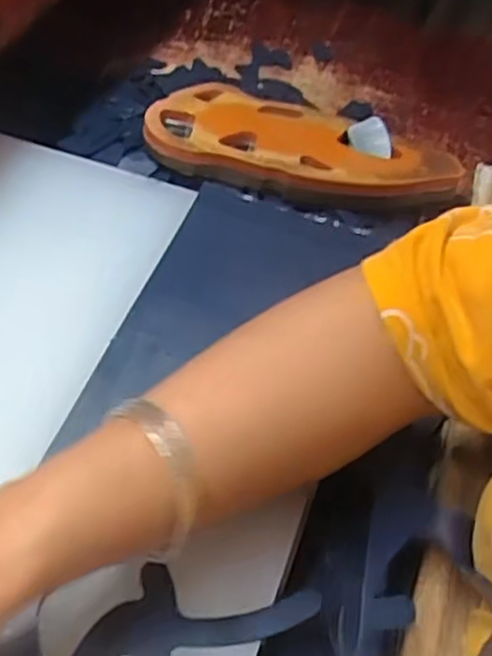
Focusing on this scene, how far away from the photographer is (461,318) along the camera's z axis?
0.936 feet

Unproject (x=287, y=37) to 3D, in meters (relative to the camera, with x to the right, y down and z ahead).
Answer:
(0.042, -0.298, 0.767)

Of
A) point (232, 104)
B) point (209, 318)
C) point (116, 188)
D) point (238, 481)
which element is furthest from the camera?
point (232, 104)

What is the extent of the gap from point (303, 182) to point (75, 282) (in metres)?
0.180

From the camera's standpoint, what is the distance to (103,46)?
0.773 metres

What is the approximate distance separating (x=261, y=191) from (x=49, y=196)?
5.96 inches

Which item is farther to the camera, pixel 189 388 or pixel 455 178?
pixel 455 178

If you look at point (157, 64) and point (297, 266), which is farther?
point (157, 64)

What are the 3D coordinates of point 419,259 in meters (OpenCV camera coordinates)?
(0.071, -0.028, 0.307)

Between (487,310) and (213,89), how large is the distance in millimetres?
398

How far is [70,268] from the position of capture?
0.474 meters

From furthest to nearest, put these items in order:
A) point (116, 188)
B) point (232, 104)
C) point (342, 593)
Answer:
point (232, 104) → point (116, 188) → point (342, 593)

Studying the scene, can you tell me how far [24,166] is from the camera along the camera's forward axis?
0.520 meters

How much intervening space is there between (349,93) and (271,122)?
0.542 feet

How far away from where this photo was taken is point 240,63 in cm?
73.4

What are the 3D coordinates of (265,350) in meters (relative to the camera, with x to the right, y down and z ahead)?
(0.008, 0.009, 0.297)

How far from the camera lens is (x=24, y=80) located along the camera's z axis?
709mm

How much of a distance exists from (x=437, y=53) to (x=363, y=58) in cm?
9.6

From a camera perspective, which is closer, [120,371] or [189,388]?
[189,388]

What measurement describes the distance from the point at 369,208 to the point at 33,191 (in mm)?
242

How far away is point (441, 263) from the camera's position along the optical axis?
300mm

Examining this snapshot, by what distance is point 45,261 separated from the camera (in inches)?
18.68

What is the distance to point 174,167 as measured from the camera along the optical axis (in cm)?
54.5
